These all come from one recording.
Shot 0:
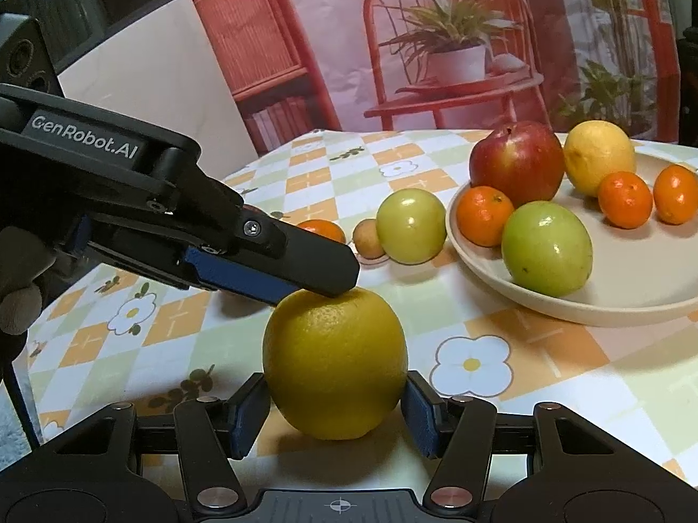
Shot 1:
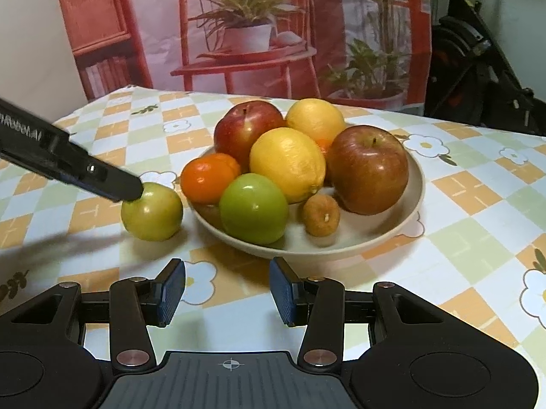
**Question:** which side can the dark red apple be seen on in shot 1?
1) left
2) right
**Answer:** 2)

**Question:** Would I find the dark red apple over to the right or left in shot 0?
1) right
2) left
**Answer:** 1)

